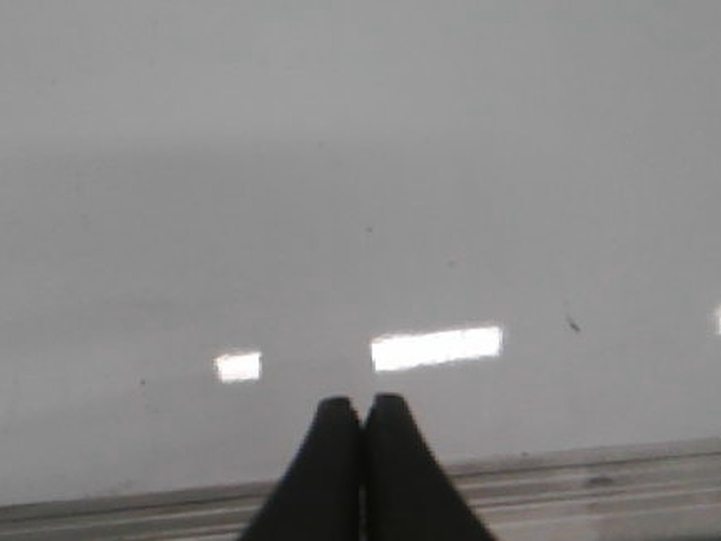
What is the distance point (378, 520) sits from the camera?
8.3 centimetres

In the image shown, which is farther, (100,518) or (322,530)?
(100,518)

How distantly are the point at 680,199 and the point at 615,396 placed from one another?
0.042 meters

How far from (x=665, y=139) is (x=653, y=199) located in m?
0.013

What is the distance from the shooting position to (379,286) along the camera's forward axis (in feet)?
0.538

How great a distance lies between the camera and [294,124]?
164mm

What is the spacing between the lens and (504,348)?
0.165 m

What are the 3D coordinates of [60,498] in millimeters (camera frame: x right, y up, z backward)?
(-57, -43, -158)

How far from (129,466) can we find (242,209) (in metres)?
0.054

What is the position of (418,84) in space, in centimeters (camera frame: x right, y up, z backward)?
(1.2, 3.8, -16.6)

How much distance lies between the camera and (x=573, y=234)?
0.166 m

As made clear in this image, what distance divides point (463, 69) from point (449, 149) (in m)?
0.017

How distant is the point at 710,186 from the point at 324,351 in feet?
0.282

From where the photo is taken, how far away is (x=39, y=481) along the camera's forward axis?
0.158m

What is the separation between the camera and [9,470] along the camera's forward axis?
0.158 metres

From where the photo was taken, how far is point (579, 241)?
0.546 ft

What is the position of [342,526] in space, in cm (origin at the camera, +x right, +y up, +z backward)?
(-0.2, -2.5, -8.1)

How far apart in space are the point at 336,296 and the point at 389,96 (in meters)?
0.042

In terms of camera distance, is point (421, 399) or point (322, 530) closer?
point (322, 530)

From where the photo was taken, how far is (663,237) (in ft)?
0.549

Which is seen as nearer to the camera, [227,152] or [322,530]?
[322,530]
